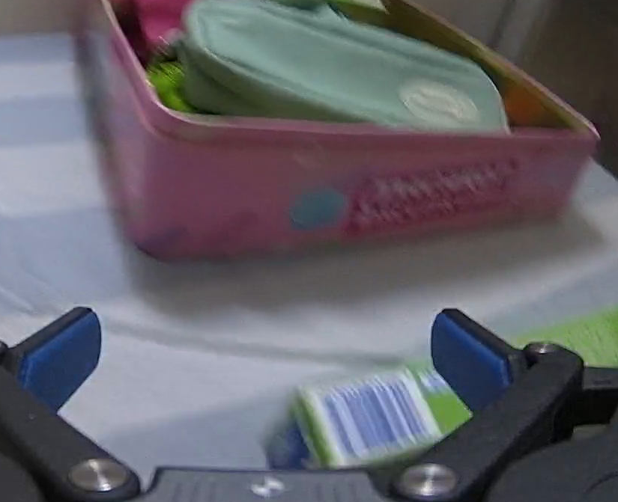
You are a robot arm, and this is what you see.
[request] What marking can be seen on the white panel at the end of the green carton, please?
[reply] A striped barcode
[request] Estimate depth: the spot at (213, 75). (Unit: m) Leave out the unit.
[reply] 0.281
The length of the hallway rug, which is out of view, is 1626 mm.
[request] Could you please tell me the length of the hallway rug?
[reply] The hallway rug is 1626 mm long.
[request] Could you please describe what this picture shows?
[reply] A gripper with blue-padded fingers is over a pale surface, near a green carton and a pink box holding a mint green pouch and other items.
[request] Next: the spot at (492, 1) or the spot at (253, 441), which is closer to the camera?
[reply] spot at (253, 441)
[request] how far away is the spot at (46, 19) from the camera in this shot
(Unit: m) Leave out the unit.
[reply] 0.373
